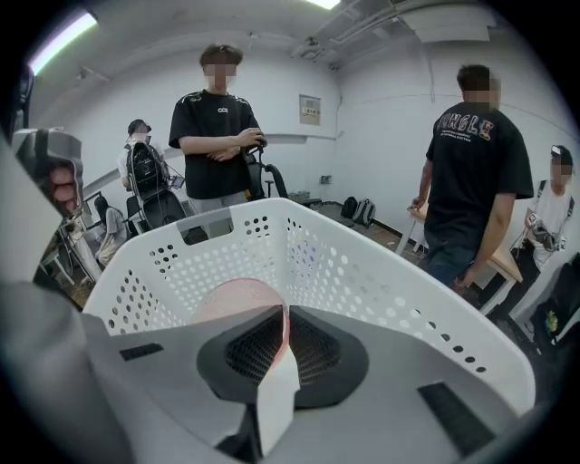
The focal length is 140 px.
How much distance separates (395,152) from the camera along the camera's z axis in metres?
1.601

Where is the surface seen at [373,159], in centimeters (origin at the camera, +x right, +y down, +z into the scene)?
(152.9, -136.2, 198.2)

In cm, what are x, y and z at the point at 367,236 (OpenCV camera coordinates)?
(129.0, -0.8, 200.4)

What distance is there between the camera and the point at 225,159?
66.7cm

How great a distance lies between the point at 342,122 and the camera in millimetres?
2224

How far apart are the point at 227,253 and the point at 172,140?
0.800 meters

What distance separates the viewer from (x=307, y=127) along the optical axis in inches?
85.55

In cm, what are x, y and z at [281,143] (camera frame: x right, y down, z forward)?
(-9.5, -170.7, 220.7)

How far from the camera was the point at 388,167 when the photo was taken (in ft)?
5.899

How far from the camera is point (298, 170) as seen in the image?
2.607m

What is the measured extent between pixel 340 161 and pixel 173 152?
3.146 m

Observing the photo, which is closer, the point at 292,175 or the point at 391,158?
the point at 391,158

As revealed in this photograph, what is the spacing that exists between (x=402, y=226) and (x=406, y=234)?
50.89 inches

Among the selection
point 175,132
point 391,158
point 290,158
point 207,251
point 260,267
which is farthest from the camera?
point 290,158

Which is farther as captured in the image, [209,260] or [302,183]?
[302,183]

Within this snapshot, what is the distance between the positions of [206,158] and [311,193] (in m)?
2.628

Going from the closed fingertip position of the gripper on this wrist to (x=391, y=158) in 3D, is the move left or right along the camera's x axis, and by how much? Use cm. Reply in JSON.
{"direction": "right", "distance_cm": 167.6}

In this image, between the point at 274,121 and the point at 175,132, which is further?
the point at 274,121

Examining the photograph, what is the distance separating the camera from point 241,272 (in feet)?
0.815

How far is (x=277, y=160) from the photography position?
7.702ft

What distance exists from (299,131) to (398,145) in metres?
1.695

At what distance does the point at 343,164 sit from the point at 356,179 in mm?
467

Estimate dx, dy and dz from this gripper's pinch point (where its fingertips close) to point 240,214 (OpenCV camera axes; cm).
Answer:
(-6.4, -8.9, 9.7)

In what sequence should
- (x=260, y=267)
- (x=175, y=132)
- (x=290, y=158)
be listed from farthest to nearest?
(x=290, y=158) > (x=175, y=132) > (x=260, y=267)

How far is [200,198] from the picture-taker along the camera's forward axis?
71.2 cm

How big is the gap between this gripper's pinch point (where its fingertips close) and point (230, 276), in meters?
0.167
